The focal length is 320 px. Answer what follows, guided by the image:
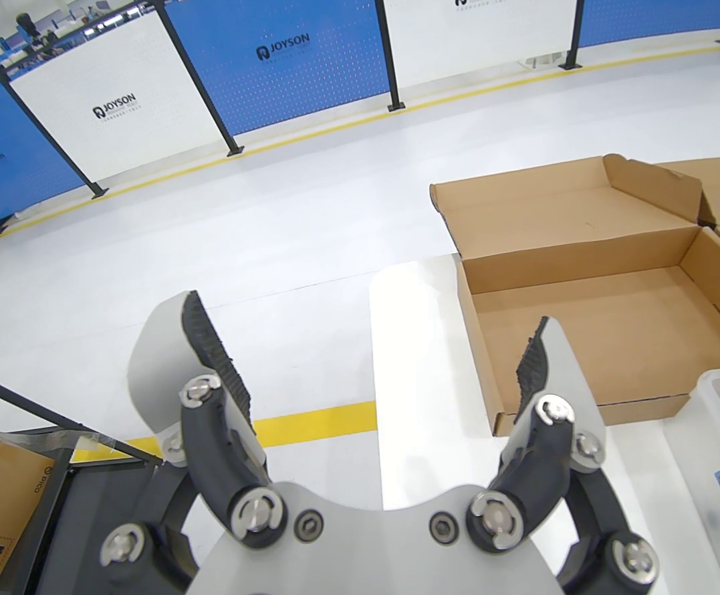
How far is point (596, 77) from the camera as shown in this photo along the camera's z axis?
2.149 meters

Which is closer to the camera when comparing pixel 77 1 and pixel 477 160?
pixel 477 160

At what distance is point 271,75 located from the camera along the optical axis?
91.48 inches

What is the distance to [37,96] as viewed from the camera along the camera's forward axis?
2286 mm

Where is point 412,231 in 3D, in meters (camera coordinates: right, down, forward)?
(0.254, -0.317, 1.540)

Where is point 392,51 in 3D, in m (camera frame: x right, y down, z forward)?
(0.231, -1.749, 2.235)

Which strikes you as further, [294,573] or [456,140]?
[456,140]

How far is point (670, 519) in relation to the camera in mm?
247

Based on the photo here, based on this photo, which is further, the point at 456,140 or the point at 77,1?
the point at 77,1

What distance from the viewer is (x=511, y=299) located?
1.453 feet

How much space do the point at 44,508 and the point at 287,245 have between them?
1.323 m

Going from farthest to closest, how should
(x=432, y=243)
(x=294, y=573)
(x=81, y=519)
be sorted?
1. (x=432, y=243)
2. (x=81, y=519)
3. (x=294, y=573)

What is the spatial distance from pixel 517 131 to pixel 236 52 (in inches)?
77.58

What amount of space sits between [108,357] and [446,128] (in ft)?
7.696

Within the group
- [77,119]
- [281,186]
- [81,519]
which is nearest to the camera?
[81,519]

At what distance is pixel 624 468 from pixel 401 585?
0.351 metres

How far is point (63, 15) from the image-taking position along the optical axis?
140.89 inches

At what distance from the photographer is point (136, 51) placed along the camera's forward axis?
2.157 m

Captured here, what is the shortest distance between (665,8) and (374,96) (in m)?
2.248

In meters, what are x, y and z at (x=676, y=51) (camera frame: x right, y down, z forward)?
(2.507, -1.962, 2.212)

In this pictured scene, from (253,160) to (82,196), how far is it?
1.843m

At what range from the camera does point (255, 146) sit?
107.23 inches

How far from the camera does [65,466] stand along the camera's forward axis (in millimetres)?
744
